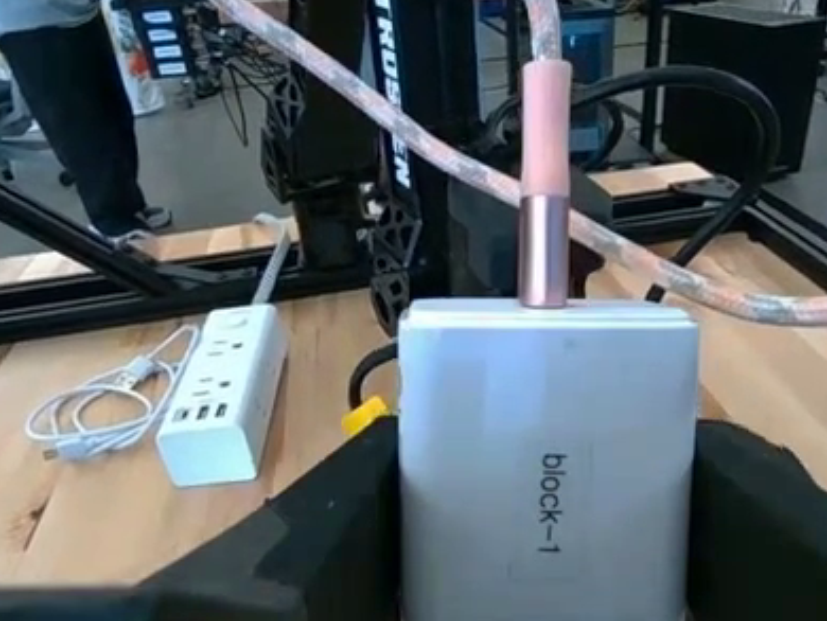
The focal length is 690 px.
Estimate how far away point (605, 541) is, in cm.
8.7
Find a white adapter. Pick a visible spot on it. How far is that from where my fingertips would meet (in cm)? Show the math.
Where the fingertips would meet: at (540, 444), depth ≈ 10.9 cm
White adapter: at (550, 393), depth ≈ 8.4 cm
Ahead = object depth - fingertip depth = 8.4 - 10.9 = -2.5 cm
Right of the fingertips ≈ -0.1 cm
Down from the fingertips ≈ -1.0 cm
Distance = √(ahead² + right² + down²) = √((-2.5)² + (-0.1)² + (-1.0)²) = 2.7 cm
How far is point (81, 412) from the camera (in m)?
0.454
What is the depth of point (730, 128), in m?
2.410
